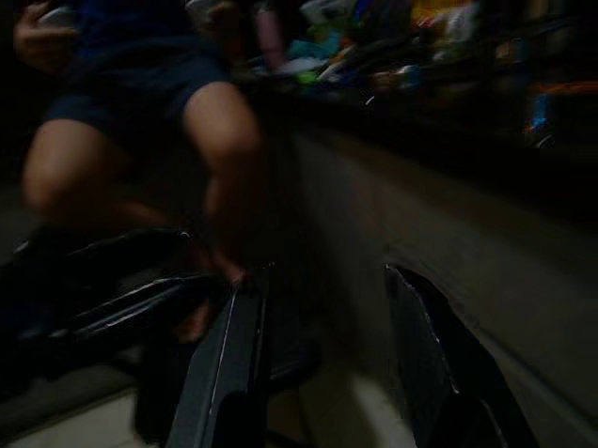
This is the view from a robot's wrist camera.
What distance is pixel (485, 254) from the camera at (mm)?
365
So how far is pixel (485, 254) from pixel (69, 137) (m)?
0.681
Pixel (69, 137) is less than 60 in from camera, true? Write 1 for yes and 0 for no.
1
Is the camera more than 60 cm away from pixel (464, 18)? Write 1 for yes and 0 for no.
1
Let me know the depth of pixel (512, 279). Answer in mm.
339
